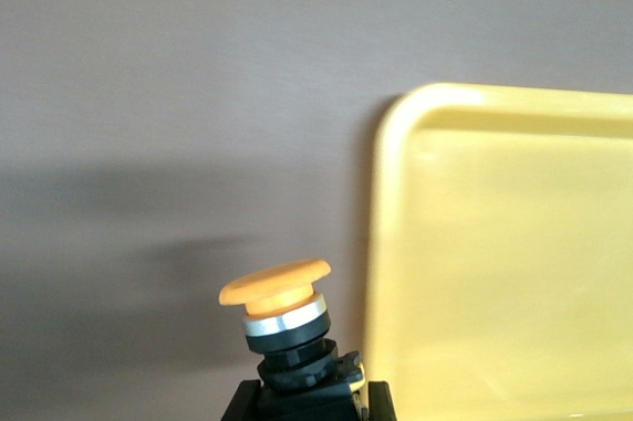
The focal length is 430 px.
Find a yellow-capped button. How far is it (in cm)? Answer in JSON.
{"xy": [269, 292], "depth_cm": 13.2}
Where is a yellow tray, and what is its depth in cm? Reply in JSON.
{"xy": [530, 312], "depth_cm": 30.6}
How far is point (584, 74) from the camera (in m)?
0.270
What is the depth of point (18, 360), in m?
0.248
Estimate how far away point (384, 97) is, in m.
0.250
